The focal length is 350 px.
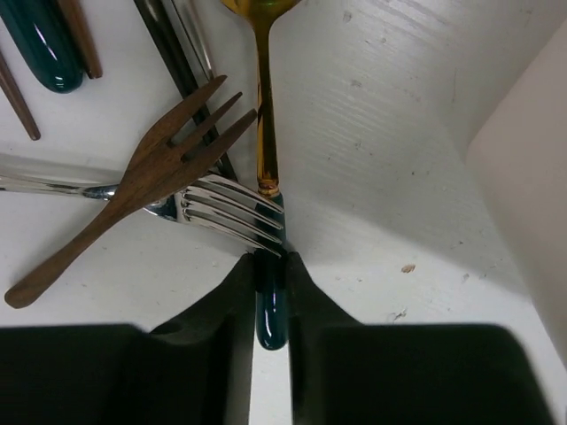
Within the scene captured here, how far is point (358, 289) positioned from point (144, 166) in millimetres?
102

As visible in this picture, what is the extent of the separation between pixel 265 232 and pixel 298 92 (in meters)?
0.06

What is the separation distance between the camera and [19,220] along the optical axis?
6.10 inches

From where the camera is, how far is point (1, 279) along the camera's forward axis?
0.17m

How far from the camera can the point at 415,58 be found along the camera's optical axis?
11.0 centimetres

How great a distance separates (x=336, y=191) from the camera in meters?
0.14

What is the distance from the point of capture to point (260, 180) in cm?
12.9

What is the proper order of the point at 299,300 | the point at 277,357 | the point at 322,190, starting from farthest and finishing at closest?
the point at 277,357 → the point at 322,190 → the point at 299,300

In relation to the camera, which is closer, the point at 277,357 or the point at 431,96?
the point at 431,96

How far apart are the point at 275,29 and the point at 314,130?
0.114 ft

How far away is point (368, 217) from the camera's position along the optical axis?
0.14 meters

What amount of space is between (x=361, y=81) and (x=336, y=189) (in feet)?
0.13

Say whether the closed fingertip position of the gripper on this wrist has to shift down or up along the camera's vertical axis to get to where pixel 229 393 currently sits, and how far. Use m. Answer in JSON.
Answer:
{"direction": "down", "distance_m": 0.027}

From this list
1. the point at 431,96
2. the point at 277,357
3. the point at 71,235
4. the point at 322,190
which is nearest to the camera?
the point at 431,96

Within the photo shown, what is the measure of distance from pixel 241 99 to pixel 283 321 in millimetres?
92

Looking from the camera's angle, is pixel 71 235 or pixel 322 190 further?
pixel 71 235

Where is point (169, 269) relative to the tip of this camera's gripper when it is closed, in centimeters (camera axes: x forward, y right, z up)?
(1.2, -4.8, -0.6)

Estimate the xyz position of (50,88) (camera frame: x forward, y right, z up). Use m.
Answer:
(0.117, -0.079, 0.043)

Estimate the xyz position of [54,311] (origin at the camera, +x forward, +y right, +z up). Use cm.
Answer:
(18.2, -12.1, -5.1)

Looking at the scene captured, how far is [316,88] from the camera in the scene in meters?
0.12

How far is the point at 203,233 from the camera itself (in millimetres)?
149

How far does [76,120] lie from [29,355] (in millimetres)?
123

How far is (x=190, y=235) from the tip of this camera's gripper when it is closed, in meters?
0.04

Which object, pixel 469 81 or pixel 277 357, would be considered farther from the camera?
pixel 277 357

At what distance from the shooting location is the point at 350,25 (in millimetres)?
107

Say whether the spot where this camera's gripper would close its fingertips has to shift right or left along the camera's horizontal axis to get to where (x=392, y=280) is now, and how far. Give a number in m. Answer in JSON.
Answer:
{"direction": "right", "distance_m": 0.052}

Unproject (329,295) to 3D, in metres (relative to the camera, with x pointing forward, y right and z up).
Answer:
(0.095, 0.012, -0.022)
